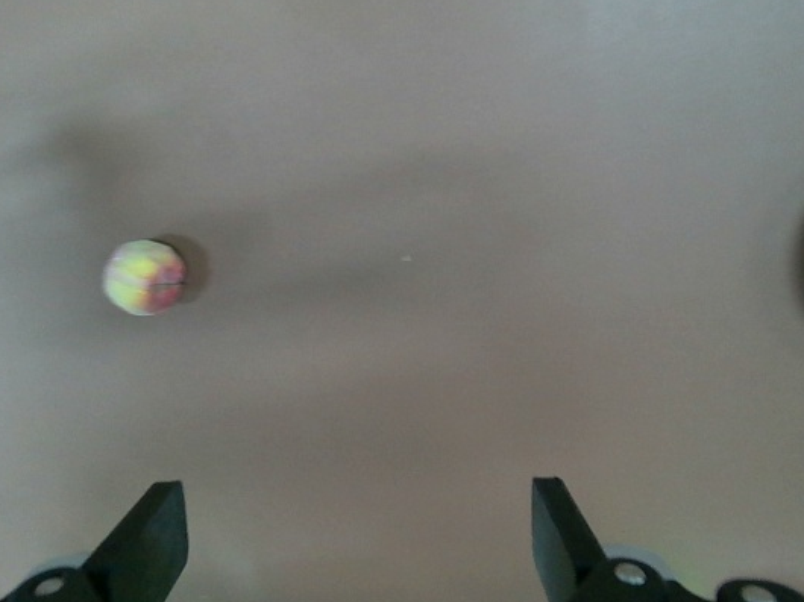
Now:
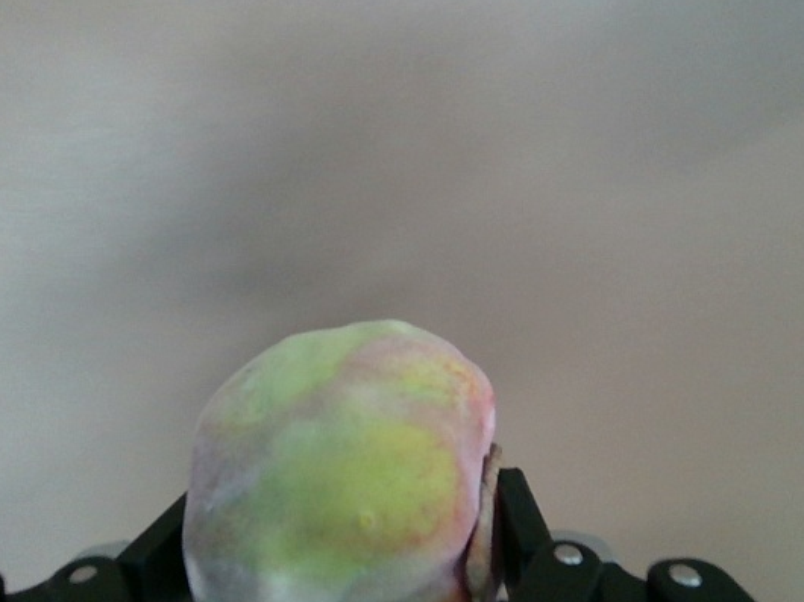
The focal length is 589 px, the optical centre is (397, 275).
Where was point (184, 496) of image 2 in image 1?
on the gripper
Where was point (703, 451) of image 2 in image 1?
[563, 348]
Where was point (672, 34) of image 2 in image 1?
[580, 62]
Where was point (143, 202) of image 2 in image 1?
[264, 87]
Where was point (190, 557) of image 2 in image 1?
on the gripper
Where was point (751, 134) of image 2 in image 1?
[617, 132]
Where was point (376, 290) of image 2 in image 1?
[382, 176]
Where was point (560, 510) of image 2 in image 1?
[462, 371]
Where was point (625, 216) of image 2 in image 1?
[537, 165]
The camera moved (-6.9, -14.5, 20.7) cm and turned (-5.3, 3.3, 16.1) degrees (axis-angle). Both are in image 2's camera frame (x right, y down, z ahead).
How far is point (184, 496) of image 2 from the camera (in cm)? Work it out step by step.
Same point in image 1: it moves with the camera, so can't triangulate
Depth ~ 13.6 cm
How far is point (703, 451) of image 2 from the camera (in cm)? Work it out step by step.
Same point in image 1: (563, 348)
Lens distortion: small
With the camera's turn undone = (563, 348) rotated by (5.3, -3.3, -16.1) degrees = (533, 250)
Disparity in y = 250 - 451 = -201 px
Pixels from centre = 250 - 275 = -25 px
Depth = (focal length * move down - pixels from centre * move ahead) / disparity = (589 * (-14.5) - (-25) * 20.7) / (-201) = (-8540.5 - (-517.5)) / (-201) = -8023 / (-201) = 39.9 cm
